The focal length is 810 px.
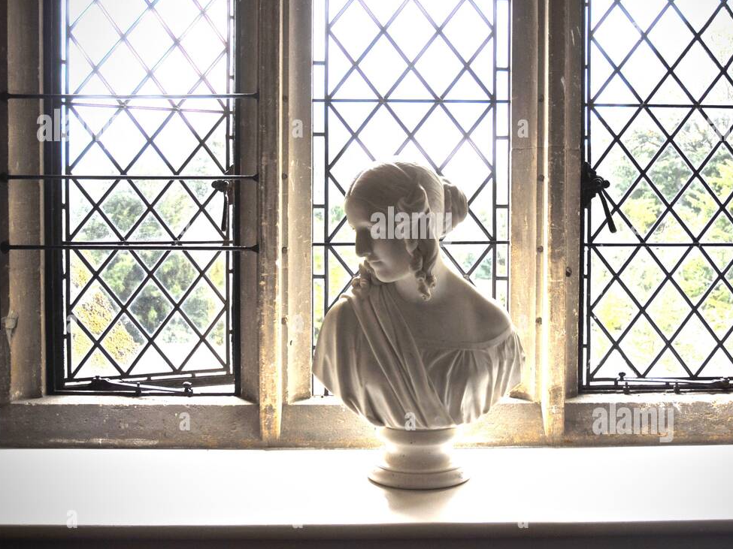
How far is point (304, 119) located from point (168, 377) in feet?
3.77

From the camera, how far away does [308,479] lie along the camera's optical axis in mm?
2676

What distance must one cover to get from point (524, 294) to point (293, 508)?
1.22m

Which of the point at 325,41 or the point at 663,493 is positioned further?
the point at 325,41

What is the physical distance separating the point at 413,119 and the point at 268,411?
4.10 feet

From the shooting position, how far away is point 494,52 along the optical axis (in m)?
3.14

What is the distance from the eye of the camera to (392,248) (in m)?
2.35

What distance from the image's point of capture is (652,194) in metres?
3.15

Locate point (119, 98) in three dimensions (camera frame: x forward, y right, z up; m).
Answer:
(3.10, -0.93, 0.67)

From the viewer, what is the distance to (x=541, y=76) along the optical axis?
3.00m

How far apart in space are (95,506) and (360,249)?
1.11 metres

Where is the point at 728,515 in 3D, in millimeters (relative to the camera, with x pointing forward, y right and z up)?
(2309, 1055, -705)

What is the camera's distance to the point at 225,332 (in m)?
3.25

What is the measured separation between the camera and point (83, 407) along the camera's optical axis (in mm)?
3087

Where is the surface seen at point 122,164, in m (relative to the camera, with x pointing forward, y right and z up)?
(3.17, -0.94, 0.43)

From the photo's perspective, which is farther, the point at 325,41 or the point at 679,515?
the point at 325,41

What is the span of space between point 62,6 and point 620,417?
105 inches

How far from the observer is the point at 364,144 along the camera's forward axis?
3160 millimetres

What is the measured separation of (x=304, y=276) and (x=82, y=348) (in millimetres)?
932

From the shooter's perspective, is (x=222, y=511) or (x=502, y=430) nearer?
(x=222, y=511)

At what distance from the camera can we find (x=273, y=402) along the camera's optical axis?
301 cm
